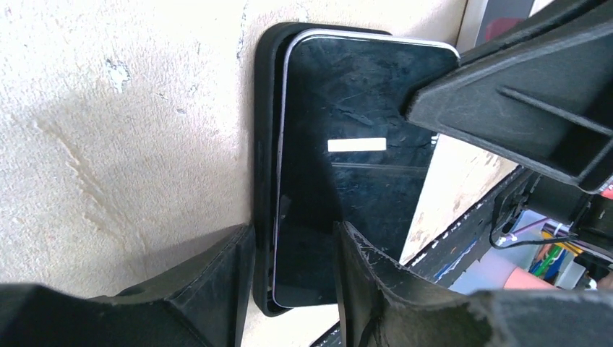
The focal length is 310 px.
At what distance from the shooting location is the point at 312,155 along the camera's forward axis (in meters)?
0.129

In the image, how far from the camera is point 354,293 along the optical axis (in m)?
0.095

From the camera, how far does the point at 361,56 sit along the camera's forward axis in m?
0.115

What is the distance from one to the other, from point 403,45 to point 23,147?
0.413 feet

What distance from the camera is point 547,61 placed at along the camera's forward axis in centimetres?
11.7

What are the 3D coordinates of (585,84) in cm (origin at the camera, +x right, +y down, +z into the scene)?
(10.9, -3.6, 12.2)

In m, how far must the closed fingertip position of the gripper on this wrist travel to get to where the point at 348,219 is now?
0.027

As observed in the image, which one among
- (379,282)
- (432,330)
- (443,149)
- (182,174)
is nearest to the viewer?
(432,330)

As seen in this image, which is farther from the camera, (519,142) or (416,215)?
(416,215)

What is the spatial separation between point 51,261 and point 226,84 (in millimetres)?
84

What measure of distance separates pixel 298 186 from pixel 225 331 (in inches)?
2.46

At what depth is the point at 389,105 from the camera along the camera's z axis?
12.9 cm

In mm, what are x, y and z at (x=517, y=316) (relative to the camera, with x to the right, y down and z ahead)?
(21, 14, 31)

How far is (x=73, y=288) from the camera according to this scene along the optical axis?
109 mm

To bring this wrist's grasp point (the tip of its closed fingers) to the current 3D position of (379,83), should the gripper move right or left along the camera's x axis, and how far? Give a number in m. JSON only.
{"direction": "right", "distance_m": 0.035}

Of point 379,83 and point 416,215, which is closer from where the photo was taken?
point 379,83

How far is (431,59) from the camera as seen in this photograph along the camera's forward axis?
0.123 meters

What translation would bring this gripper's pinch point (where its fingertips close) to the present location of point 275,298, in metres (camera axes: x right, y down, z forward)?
(-0.011, 0.039, 0.014)

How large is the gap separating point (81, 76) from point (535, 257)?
1.071 m

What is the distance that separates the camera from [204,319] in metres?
0.075

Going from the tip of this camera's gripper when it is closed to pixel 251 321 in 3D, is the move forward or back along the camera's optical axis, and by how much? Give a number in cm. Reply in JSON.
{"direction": "forward", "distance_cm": 3.5}

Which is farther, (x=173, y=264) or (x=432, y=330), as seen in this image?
(x=173, y=264)

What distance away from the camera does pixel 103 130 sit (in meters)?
0.096

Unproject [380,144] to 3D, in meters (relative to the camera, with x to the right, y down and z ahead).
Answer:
(0.031, -0.014, 0.138)

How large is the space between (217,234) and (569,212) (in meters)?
0.457

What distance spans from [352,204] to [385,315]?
92mm

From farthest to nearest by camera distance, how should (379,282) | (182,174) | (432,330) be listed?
1. (182,174)
2. (379,282)
3. (432,330)
